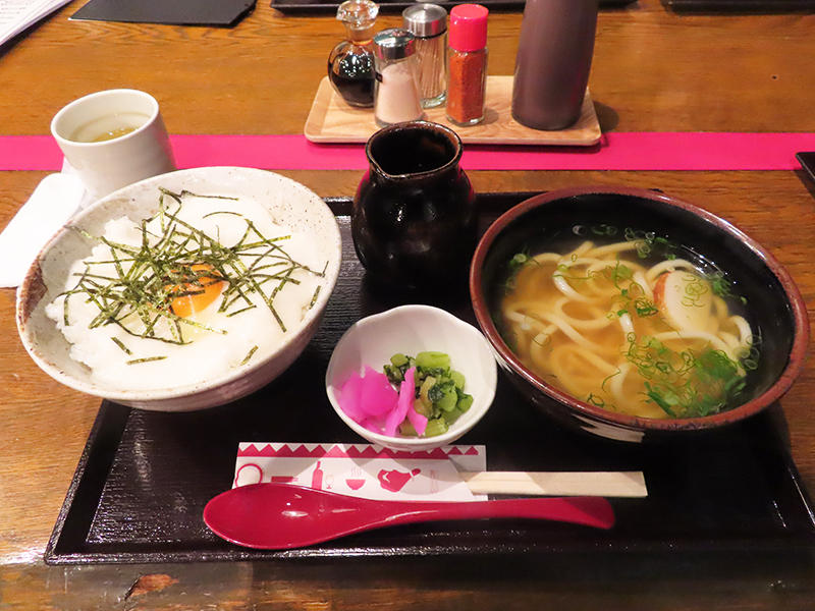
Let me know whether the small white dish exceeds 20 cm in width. no
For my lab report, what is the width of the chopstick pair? Approximately 1.1 cm.
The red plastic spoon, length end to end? It's about 19.5 cm long.
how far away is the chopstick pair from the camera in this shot The depth is 30.7 cm.
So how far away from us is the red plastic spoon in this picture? 29.7 cm from the camera.
